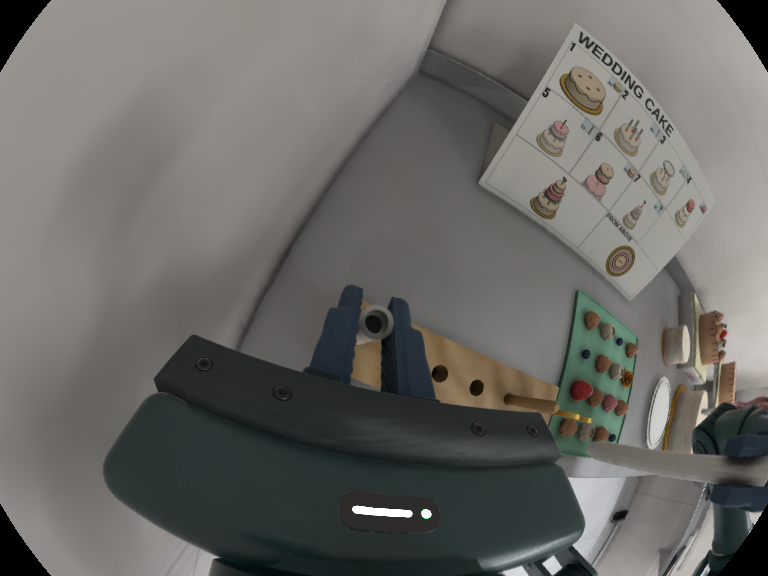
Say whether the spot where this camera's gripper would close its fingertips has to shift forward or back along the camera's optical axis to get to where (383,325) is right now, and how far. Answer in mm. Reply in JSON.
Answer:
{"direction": "back", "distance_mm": 23}

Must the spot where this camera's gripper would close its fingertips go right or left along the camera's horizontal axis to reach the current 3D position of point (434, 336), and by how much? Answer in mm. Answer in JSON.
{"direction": "right", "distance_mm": 56}

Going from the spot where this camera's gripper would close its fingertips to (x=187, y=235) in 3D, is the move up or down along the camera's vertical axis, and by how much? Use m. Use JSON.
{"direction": "up", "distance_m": 0.037}

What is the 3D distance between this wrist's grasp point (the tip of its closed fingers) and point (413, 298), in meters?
0.149

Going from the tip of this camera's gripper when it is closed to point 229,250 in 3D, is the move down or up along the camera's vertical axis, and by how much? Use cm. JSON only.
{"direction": "up", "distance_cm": 3.6}

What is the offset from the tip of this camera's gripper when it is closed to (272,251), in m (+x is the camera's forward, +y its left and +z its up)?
(0.088, 0.102, 0.046)

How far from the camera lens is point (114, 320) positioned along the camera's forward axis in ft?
0.233

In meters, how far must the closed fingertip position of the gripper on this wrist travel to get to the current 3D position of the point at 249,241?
0.111

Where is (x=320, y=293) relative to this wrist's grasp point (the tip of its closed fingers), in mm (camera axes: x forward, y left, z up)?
(125, 61, 5)

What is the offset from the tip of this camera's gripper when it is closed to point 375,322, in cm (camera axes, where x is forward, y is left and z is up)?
(-2.0, -0.2, -0.7)

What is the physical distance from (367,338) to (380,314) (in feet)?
0.043

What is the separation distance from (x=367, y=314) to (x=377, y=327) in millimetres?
14

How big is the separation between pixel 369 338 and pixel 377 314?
0.59 inches

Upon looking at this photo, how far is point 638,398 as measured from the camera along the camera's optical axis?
34.9 cm

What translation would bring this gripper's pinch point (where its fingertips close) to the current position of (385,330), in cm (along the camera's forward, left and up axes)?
(-3.2, -0.7, -0.9)

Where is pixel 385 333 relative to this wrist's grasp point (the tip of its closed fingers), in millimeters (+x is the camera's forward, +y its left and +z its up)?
(-33, -7, -10)

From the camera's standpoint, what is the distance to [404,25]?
0.201m

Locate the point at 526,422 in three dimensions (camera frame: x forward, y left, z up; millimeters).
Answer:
(66, -44, -42)

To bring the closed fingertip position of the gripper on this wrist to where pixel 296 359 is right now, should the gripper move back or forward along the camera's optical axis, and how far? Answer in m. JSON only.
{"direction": "forward", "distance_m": 0.103}

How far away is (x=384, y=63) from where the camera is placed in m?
0.234
